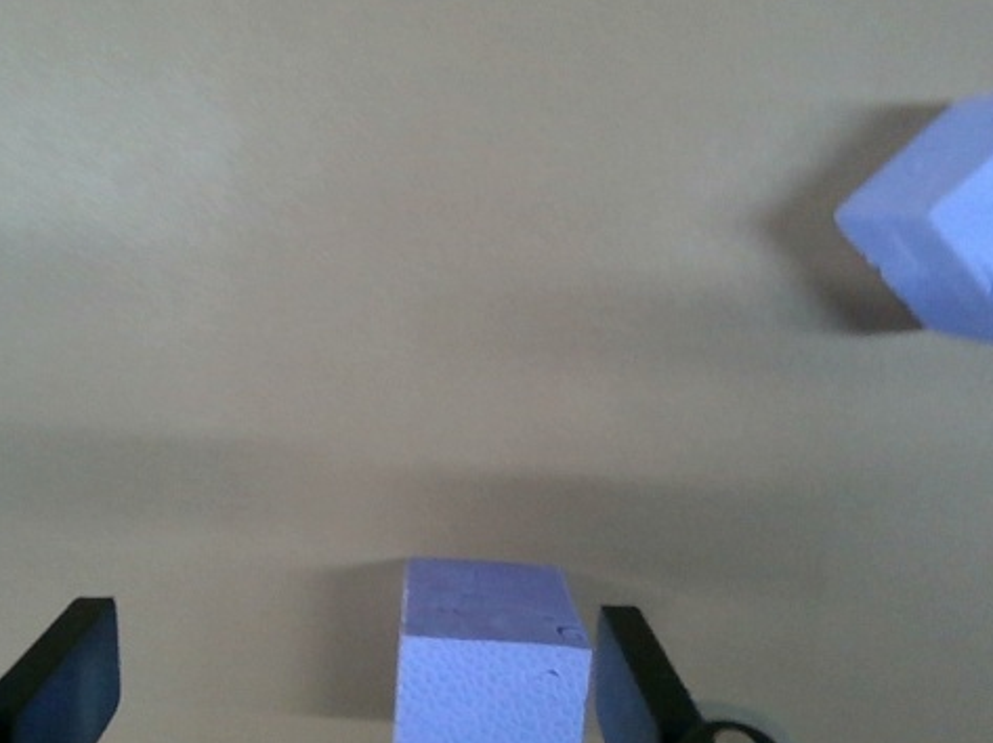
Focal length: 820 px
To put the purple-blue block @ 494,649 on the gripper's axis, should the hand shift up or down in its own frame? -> down
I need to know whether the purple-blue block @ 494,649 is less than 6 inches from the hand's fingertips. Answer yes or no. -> yes
